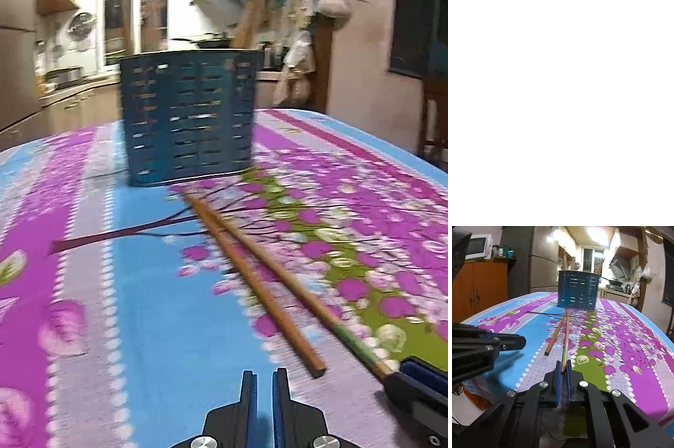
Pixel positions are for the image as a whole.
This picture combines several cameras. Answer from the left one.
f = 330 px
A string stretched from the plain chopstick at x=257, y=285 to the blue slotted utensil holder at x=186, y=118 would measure 20.5 cm.
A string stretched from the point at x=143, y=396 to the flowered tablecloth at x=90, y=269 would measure 11.7 cm.
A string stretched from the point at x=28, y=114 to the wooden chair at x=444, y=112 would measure 216.3 cm.
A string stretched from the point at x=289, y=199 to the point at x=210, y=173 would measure 10.0 cm.
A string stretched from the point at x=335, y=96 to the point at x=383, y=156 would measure 124.0 cm.
